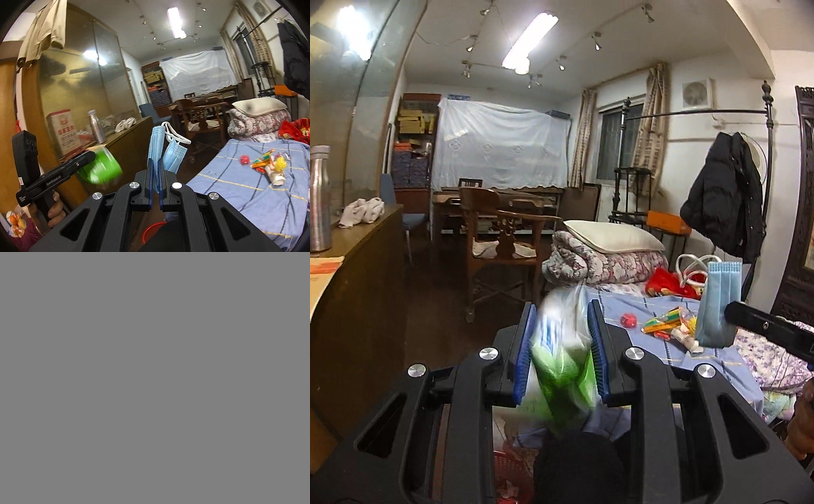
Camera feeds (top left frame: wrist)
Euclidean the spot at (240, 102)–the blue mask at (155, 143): 1.47 meters
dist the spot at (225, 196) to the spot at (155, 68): 3.64 meters
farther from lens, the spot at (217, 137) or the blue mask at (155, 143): The spot at (217, 137)
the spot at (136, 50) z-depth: 2.64 meters
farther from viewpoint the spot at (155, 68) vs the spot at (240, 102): The spot at (155, 68)
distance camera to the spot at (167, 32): 2.04 meters
